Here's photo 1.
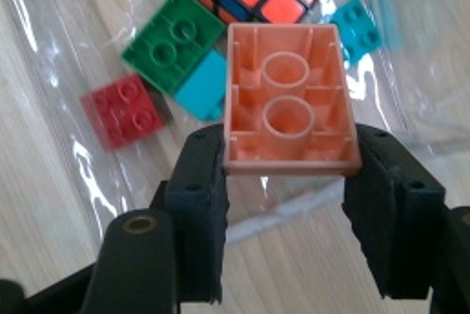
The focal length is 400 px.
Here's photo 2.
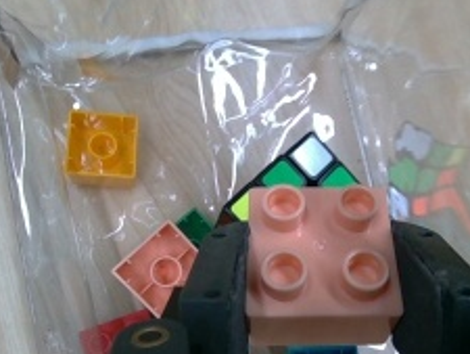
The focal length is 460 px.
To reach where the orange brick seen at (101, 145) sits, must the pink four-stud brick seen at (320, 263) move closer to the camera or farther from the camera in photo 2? farther
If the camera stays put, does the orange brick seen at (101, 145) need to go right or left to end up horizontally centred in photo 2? right
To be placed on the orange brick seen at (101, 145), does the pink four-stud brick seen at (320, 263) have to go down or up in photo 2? up
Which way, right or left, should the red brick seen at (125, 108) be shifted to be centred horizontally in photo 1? right
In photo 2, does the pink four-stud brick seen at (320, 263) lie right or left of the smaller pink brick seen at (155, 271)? right
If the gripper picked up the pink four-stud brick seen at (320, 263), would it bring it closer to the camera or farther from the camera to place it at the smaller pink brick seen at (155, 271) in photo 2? farther
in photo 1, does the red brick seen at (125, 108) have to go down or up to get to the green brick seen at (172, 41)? up
